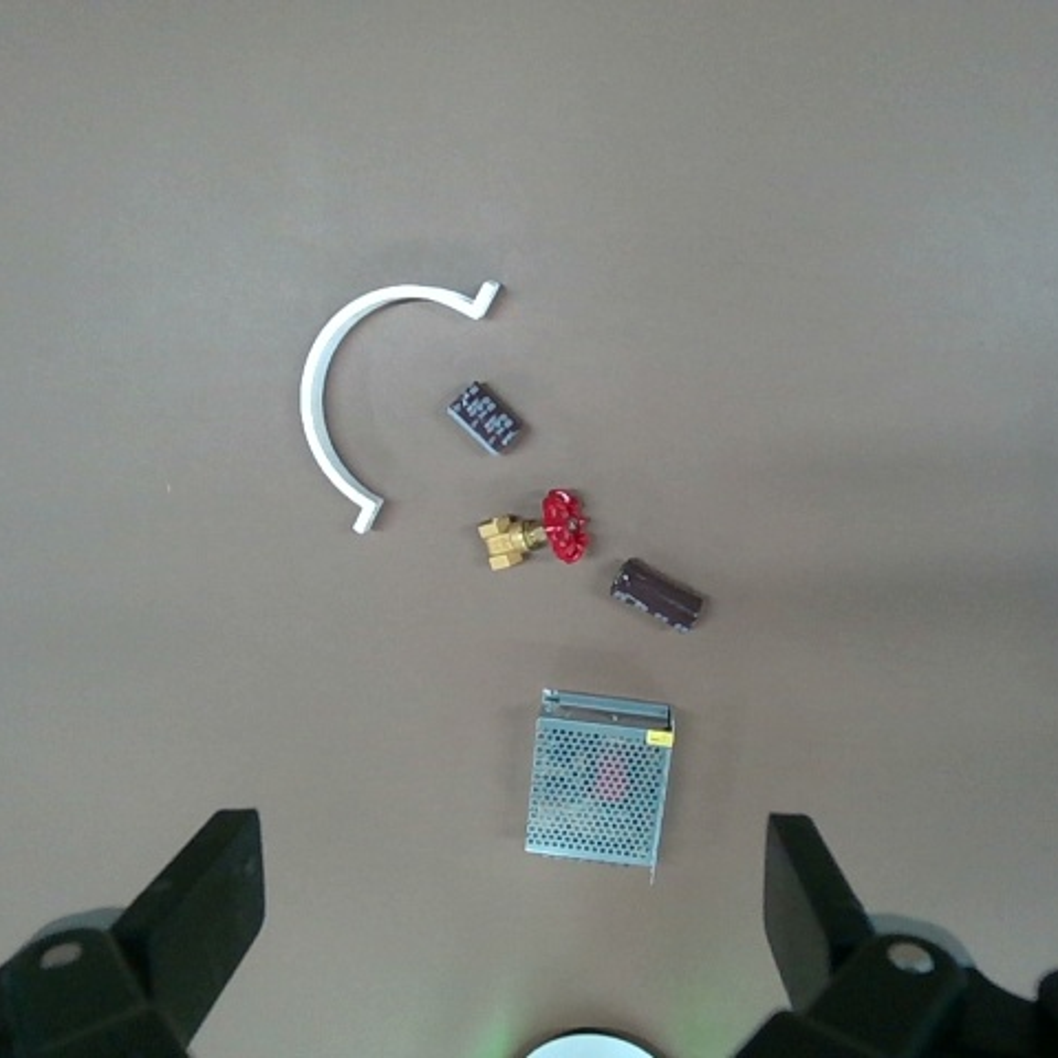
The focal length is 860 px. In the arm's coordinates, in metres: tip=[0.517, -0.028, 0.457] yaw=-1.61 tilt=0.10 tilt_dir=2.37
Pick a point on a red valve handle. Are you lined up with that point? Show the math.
Red valve handle: pixel (563, 512)
Going straight down, the gripper lands at: (597, 519)
Error right in the picture ~ -0.022 m
Error up in the picture ~ 0.011 m
Picture right, in the arm's axes = (cos(yaw), sin(yaw)) = (cos(-1.61), sin(-1.61)) = (-0.039, -0.999)
Picture up, in the arm's axes = (-sin(yaw), cos(yaw)) = (0.999, -0.039)
Move = error right * picture right + error up * picture up = -0.022 * (-0.039, -0.999) + 0.011 * (0.999, -0.039) = (0.012, 0.022) m
New position = tip + move = (0.517, -0.028) + (0.012, 0.022) = (0.529, -0.006) m
Distance to move = sqrt(0.012**2 + 0.022**2) = 0.025 m
Lined up (within 0.02 m)? 0.025 >= 0.02, so no
